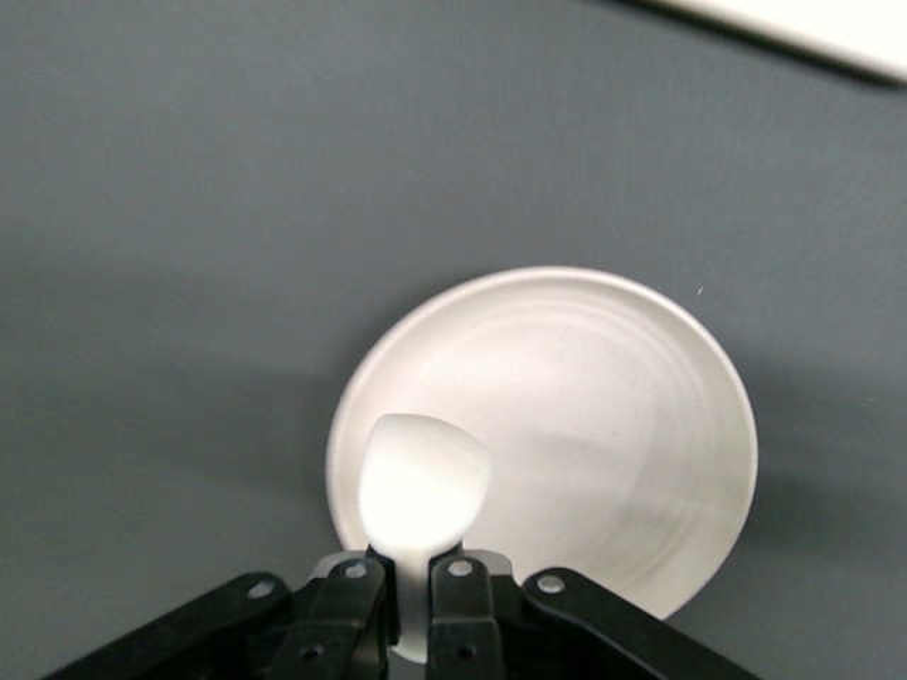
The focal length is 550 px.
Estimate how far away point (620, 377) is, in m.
0.269
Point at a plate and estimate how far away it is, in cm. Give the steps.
Position in the image: (605, 403)
Opposite edges: (348, 382), (755, 471)
Span in the image = sqrt((755 - 348)^2 + (471 - 382)^2) = 417 px
True span ≈ 20.1 cm
Depth = focal length * true span / span in the image = 550 * 20.1 / 417 = 26.5 cm
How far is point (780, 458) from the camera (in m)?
0.289
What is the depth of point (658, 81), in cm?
24.3
